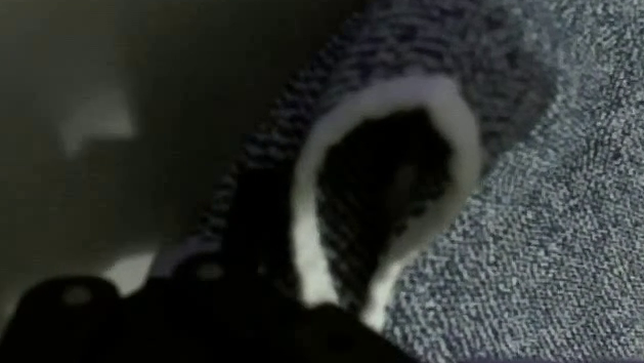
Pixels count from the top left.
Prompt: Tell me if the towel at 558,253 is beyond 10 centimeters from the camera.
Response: Yes

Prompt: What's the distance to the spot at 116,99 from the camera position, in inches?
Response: The spot at 116,99 sits about 5.4 inches away.

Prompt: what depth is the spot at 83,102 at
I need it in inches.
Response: 5.2 inches from the camera.

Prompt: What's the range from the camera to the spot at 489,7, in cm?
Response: Roughly 15.5 centimeters.

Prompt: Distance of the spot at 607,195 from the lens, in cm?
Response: Approximately 27.2 centimeters.

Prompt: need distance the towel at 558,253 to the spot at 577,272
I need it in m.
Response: It comes to 0.019 meters.

